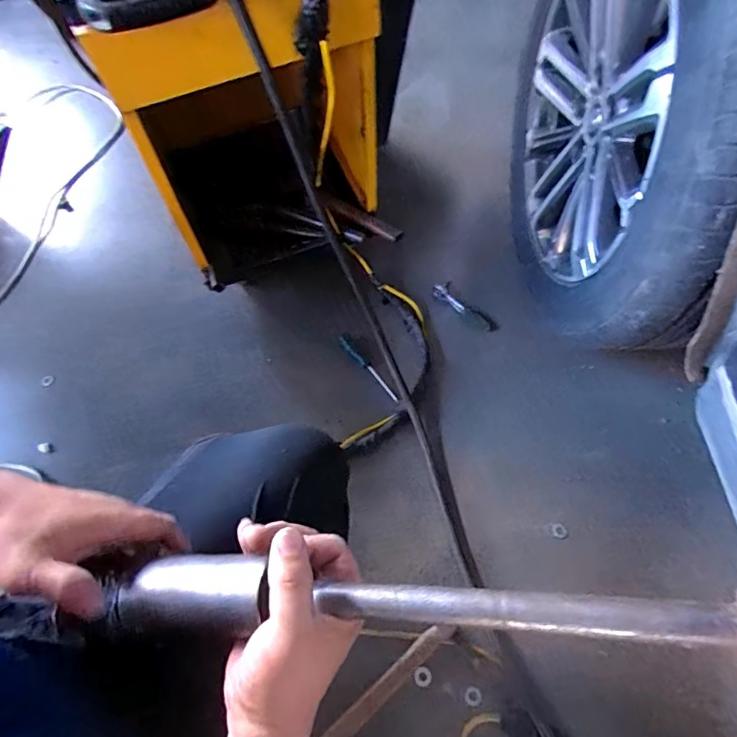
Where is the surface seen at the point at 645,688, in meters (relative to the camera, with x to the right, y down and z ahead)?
(0.405, 0.468, 0.698)

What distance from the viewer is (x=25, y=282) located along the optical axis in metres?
1.213

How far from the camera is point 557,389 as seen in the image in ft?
3.072

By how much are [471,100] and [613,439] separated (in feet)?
3.286

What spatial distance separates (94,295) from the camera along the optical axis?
120.4 cm

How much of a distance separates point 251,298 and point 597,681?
928 millimetres

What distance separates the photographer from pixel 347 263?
1.032m

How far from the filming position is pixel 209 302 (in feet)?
3.443

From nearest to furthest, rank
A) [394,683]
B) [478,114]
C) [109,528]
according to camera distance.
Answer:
1. [109,528]
2. [394,683]
3. [478,114]

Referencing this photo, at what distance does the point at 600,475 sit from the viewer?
2.769ft

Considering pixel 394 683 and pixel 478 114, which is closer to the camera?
pixel 394 683

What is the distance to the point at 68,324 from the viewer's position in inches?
47.03

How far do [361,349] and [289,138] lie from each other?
41.3cm

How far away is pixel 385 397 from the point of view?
926mm

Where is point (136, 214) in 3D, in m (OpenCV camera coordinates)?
(-0.592, -0.394, 1.220)

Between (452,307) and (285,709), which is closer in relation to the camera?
(285,709)

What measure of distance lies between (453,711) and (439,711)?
0.066 ft

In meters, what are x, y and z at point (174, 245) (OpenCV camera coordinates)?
(-0.462, -0.294, 1.139)

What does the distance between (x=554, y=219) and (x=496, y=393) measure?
34.6 cm

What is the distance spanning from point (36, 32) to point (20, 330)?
0.904 m

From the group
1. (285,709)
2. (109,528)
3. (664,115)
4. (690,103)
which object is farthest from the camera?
(664,115)

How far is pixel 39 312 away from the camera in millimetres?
1199
